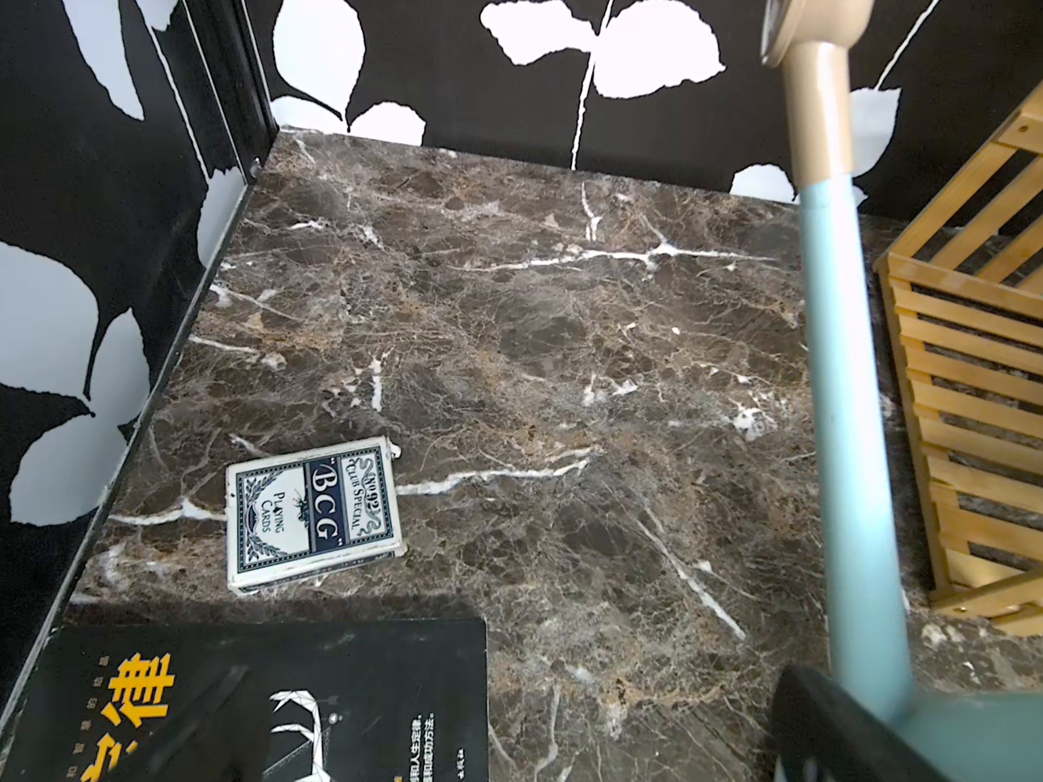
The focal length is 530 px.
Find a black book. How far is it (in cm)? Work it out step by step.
Pixel: (367, 754)
Opposite edges: (11, 748), (487, 748)
Size in the image = 487 − 11 = 476 px
Actual size ≈ 20.4 cm
Distance = focal length × actual size ÷ size in the image = 530 × 20.4 ÷ 476 = 22.7 cm
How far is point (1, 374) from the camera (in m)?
0.263
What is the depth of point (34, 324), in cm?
28.0
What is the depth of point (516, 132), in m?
0.485
